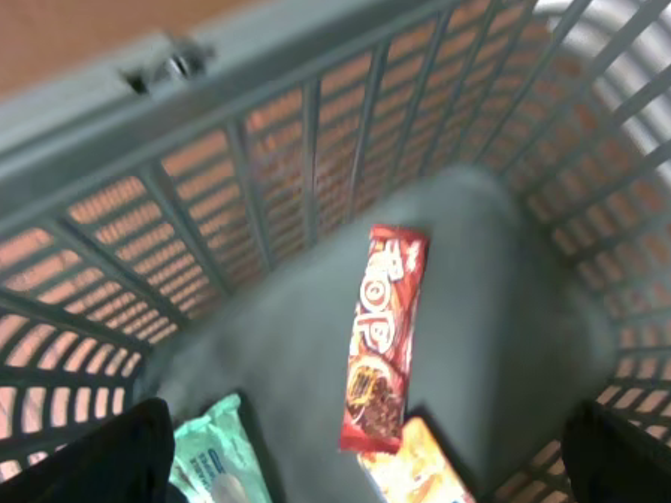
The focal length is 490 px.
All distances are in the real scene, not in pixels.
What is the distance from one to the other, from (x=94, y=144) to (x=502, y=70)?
25.4 centimetres

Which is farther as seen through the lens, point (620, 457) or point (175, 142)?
point (175, 142)

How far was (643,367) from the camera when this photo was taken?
13.97 inches

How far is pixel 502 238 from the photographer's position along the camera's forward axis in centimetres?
41.7

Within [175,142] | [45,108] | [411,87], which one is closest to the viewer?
[45,108]

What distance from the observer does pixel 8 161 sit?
14.7cm

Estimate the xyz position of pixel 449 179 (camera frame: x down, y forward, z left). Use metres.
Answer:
(-0.063, 0.423, -0.101)

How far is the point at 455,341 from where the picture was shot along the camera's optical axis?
39.1 cm

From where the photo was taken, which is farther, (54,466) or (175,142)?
(175,142)

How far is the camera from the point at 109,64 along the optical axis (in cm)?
15.0

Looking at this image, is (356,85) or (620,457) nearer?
(620,457)

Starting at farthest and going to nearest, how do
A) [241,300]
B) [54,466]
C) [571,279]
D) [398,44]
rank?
[571,279]
[241,300]
[398,44]
[54,466]

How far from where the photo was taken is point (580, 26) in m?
0.278

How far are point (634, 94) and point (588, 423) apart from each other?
274mm

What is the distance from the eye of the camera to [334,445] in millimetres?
362

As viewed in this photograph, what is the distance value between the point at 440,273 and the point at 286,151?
21.3cm

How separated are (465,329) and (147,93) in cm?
31.2

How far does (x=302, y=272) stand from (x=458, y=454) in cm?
18.6

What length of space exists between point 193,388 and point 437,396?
0.609ft

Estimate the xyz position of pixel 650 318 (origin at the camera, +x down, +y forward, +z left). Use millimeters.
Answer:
(52, 356, -244)

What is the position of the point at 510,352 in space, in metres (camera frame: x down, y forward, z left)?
(0.084, 0.391, -0.145)

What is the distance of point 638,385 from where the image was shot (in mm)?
348

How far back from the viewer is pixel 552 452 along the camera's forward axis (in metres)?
0.348
